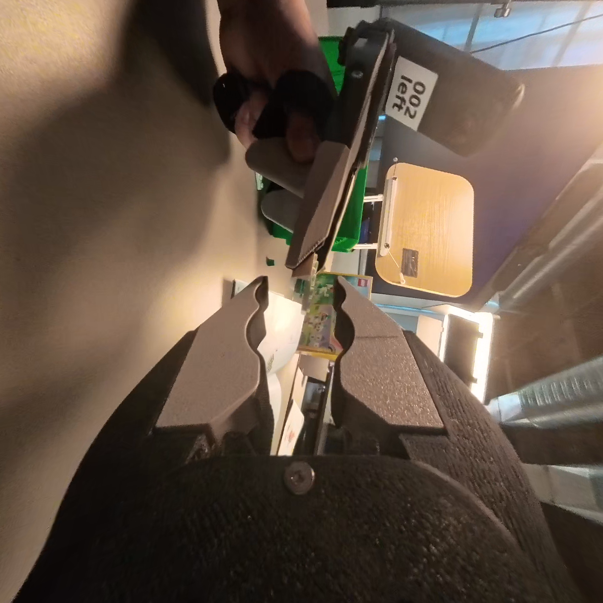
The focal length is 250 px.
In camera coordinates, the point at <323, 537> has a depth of 43 mm.
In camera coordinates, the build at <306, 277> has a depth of 134 mm.
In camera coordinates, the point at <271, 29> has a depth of 145 mm.
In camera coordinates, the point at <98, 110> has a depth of 116 mm.
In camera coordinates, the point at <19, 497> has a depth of 105 mm.
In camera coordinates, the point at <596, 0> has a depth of 1715 mm.
